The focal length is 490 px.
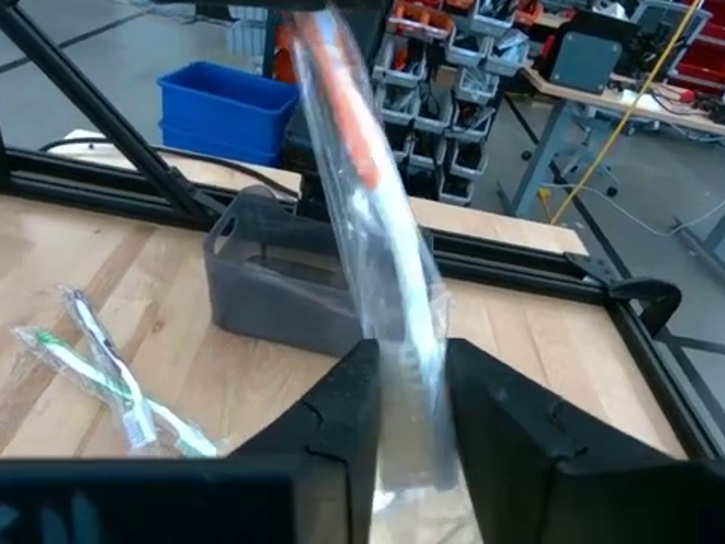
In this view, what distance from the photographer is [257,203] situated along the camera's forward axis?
0.504 m

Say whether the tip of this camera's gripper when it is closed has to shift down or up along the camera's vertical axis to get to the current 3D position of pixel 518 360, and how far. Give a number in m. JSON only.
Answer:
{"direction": "down", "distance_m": 0.070}

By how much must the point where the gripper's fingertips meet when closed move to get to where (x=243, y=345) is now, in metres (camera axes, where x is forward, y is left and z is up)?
(0.321, 0.116, -0.046)

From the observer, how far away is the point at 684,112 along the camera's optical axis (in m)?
2.049

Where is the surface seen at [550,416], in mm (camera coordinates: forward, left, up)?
(67, -26, -20)

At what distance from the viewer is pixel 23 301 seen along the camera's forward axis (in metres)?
0.417

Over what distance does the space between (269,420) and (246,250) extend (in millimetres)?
196

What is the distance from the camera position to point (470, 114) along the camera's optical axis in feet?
6.784

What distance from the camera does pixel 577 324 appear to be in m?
0.556

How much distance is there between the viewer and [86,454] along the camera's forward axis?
12.75 inches

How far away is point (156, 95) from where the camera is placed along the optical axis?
2.797 meters

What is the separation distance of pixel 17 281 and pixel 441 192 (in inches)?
78.98

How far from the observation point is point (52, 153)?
580 millimetres

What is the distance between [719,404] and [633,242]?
1.186 metres

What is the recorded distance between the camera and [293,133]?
0.477 m

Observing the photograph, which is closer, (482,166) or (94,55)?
(482,166)

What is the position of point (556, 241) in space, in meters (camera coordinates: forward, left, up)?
(0.695, -0.278, 0.044)

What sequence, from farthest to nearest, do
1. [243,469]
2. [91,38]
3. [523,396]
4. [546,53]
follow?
[91,38] → [546,53] → [523,396] → [243,469]

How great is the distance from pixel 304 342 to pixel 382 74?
5.869ft

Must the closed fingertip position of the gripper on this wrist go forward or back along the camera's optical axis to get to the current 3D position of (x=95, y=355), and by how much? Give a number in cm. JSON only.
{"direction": "forward", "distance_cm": 27.2}

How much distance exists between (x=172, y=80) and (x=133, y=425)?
7.066ft

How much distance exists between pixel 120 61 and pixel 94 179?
316.0 cm

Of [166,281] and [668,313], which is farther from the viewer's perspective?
[668,313]

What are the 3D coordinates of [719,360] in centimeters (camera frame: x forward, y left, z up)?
(202.3, -150.5, -37.2)

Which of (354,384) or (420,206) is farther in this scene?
(420,206)

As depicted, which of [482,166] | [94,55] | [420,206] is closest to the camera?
[420,206]

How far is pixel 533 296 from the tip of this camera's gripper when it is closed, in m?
0.512
